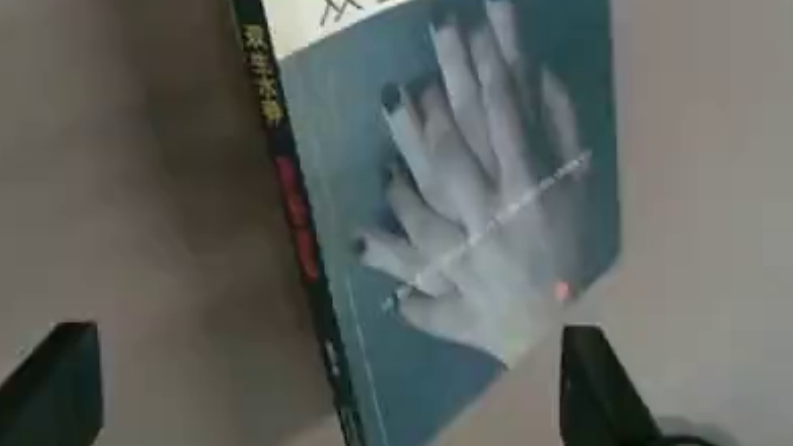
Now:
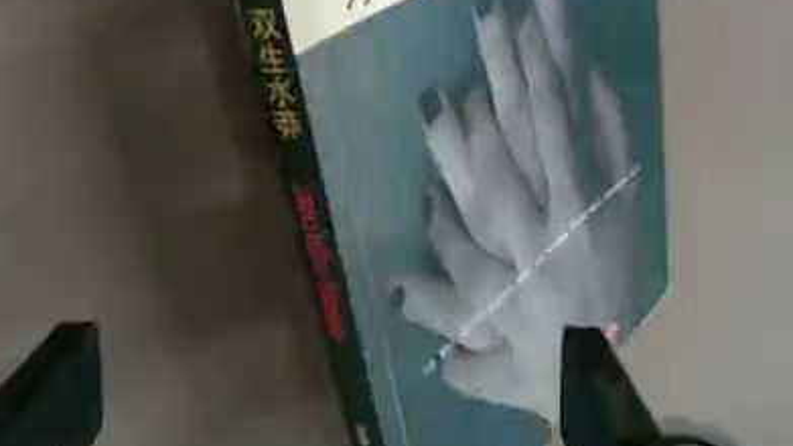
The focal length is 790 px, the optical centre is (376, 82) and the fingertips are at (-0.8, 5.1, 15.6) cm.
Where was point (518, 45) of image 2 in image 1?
[471, 51]
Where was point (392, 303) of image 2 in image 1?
[356, 250]
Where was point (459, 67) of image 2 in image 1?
[417, 69]
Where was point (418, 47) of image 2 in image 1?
[381, 53]
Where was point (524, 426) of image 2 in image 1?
[474, 360]
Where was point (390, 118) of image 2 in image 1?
[356, 109]
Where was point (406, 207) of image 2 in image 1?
[369, 177]
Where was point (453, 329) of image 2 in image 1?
[409, 276]
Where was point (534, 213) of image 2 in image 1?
[485, 187]
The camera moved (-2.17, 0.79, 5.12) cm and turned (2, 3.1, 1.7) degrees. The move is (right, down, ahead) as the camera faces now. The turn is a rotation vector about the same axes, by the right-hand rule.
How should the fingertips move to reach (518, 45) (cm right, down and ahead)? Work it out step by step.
Match in image 1: (471, 51)
Lens distortion: small
With the camera's turn undone = (471, 51) rotated by (-2, -3.1, -1.7) degrees = (427, 77)
Parallax in x = 427 − 518 = -91 px
Pixels from centre = 427 − 376 = 51 px
Depth = (focal length × move right − pixels from centre × move ahead) ÷ parallax = (790 × (-2.17) − 51 × 5.12) ÷ (-91) = (-1714.3 − 261.12) ÷ (-91) = -1975.42 ÷ (-91) = 21.7 cm
Right of the camera = (x − centre x) × depth ÷ focal length = (518 − 376) × 21.7 ÷ 790 = 3.9 cm
Down from the camera = (y − centre y) × depth ÷ focal length = (45 − 82) × 21.7 ÷ 790 = -1.0 cm
Offset = (right, down, depth) − fingertips = (3.9, -1.0, 21.7) − (-0.8, 5.1, 15.6) = (4.7, -6.1, 6.1) cm
Between the fingers? no
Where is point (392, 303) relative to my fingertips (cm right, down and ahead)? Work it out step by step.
Match in image 1: (356, 250)
Lens distortion: small
With the camera's turn undone = (356, 250) rotated by (-2, -3.1, -1.7) degrees = (318, 281)
Parallax in x = 318 − 392 = -74 px
Pixels from centre = 318 − 376 = -58 px
Depth = (focal length × move right − pixels from centre × move ahead) ÷ parallax = (790 × (-2.17) − (-58) × 5.12) ÷ (-74) = (-1714.3 − (-296.96)) ÷ (-74) = -1417.34 ÷ (-74) = 19.2 cm
Right of the camera = (x − centre x) × depth ÷ focal length = (392 − 376) × 19.2 ÷ 790 = 0.4 cm
Down from the camera = (y − centre y) × depth ÷ focal length = (303 − 82) × 19.2 ÷ 790 = 5.4 cm
Offset = (right, down, depth) − fingertips = (0.4, 5.4, 19.2) − (-0.8, 5.1, 15.6) = (1.2, 0.3, 3.6) cm
Between the fingers? no
